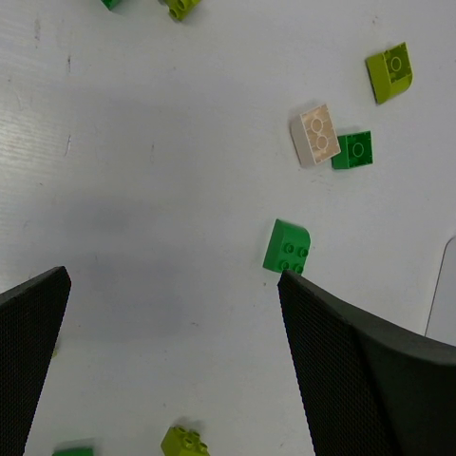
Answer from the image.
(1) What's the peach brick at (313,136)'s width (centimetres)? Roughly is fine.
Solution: ~4 centimetres
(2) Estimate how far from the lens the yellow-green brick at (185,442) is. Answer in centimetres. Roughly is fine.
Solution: ~31 centimetres
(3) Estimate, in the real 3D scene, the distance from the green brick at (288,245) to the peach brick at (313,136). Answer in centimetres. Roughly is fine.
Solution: ~10 centimetres
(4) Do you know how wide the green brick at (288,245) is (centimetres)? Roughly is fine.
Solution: ~4 centimetres
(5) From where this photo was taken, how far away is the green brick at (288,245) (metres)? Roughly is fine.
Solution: ~0.33 metres
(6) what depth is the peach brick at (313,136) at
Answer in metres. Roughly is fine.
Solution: ~0.33 metres
